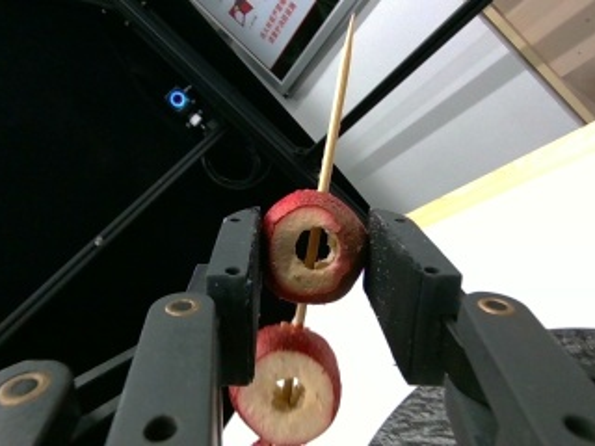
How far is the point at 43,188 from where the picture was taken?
1.18 metres

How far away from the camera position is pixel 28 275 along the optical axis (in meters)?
1.10

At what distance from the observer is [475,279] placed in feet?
1.10

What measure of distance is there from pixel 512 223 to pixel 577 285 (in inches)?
4.16

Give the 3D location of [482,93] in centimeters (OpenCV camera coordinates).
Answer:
(62.7, -44.0, 139.0)

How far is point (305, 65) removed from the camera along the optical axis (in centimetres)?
160.7

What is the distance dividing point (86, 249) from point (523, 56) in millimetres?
1463

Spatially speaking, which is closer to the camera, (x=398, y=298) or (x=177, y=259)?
(x=398, y=298)

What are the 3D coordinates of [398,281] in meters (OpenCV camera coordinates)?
(0.021, 0.012, 0.086)

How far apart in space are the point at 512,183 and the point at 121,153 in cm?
123.7

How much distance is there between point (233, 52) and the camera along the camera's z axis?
1.59m

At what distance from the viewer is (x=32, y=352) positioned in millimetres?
1063

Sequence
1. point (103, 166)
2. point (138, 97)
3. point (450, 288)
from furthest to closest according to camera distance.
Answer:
point (138, 97) → point (103, 166) → point (450, 288)

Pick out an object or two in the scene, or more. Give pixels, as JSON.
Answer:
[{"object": "top fruit ring", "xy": [313, 248]}]

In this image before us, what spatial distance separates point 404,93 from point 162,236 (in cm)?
101.7

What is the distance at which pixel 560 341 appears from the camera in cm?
20.5

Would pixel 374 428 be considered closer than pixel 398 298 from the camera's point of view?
No

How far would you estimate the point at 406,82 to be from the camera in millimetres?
1490
